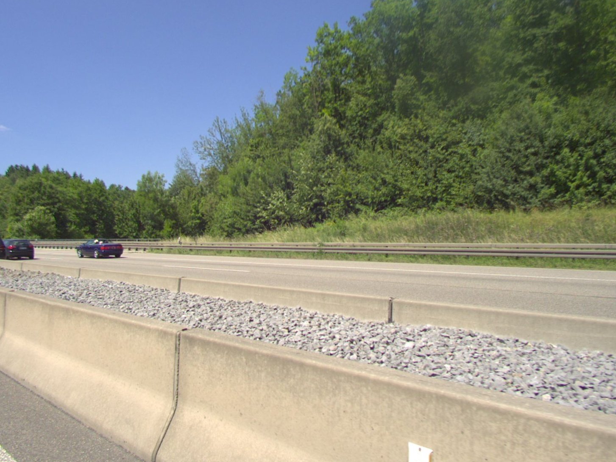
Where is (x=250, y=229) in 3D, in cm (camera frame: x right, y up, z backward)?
(-509, 18, -3693)

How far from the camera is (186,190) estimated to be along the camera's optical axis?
55.0 meters

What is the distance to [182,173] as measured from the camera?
6693cm

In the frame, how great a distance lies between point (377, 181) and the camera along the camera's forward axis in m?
32.0

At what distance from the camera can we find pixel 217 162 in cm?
5721

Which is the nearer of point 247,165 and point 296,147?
point 247,165

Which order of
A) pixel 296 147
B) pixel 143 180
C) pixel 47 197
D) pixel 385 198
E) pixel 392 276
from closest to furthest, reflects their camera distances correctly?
pixel 392 276
pixel 385 198
pixel 296 147
pixel 143 180
pixel 47 197

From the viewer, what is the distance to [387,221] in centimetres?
3012

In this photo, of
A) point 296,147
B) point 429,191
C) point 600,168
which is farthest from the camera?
point 296,147

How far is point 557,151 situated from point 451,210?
20.7ft

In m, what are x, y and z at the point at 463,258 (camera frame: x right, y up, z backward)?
(7.04, -1.23, -19.97)

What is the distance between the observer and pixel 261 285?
11959mm

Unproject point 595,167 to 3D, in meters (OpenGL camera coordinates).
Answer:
(14.90, 3.21, -23.42)

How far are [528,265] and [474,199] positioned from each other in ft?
31.3

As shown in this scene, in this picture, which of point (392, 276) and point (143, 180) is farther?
point (143, 180)

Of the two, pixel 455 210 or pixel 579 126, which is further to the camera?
pixel 455 210

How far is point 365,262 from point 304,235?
8218mm

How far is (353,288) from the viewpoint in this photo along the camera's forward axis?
11.1 m

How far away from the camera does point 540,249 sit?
1992 cm

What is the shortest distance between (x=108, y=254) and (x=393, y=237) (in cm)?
1761

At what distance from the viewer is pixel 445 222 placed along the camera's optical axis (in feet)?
80.5

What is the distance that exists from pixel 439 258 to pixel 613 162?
34.9 ft

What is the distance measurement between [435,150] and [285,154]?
59.3 feet
